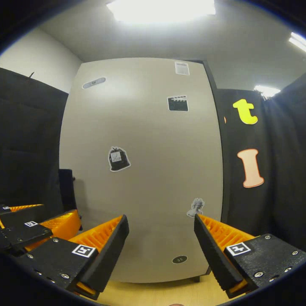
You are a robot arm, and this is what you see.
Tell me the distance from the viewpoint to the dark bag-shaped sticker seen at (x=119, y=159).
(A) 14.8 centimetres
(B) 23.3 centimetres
B
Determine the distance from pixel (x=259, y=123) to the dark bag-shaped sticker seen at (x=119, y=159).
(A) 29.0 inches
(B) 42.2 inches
B
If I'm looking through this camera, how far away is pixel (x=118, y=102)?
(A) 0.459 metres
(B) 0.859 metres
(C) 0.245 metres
C
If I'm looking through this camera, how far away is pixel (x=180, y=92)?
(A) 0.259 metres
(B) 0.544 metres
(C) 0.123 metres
A
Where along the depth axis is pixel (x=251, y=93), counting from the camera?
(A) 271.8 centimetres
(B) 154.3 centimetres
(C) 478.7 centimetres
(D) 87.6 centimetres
D
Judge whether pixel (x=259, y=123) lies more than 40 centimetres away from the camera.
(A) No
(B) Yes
B
